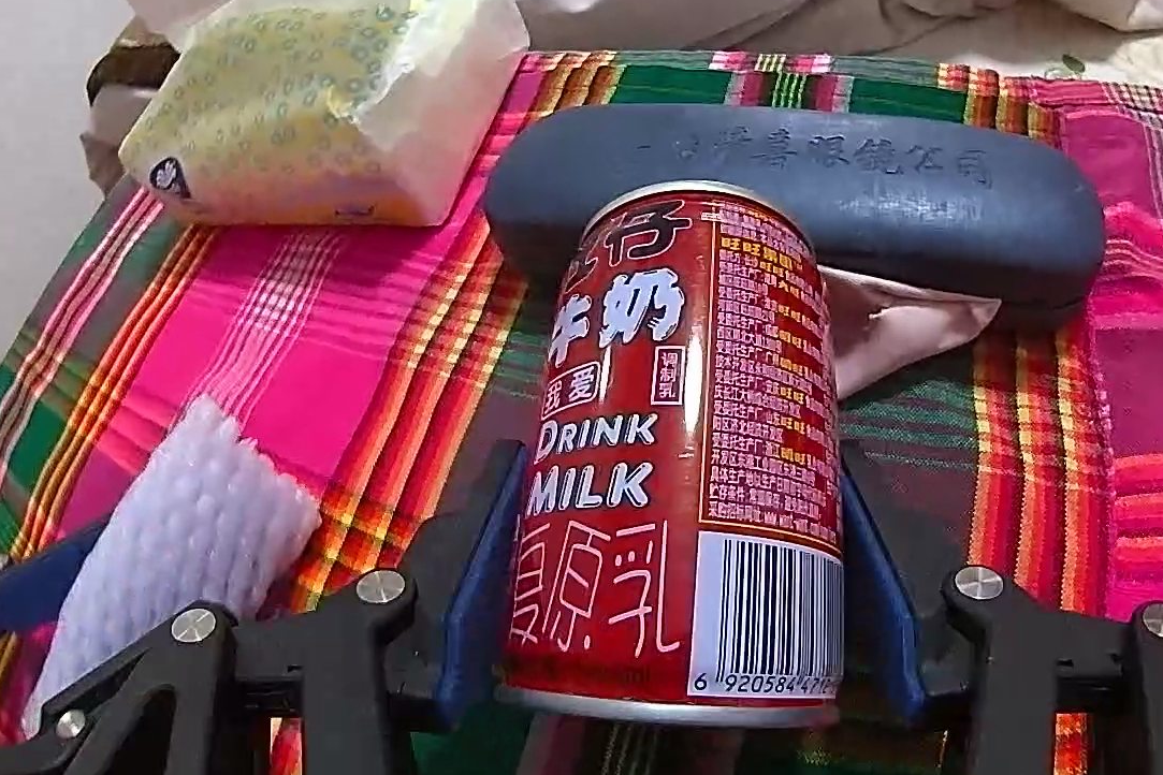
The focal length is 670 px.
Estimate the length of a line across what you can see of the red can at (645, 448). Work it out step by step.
True size ≈ 4.4 cm
Edges: (536, 439), (837, 466)
Size in pixels = √((837 - 536)² + (466 - 439)²) = 302 px
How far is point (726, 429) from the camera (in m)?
0.085
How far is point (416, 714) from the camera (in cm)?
6.2
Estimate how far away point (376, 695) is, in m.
0.057
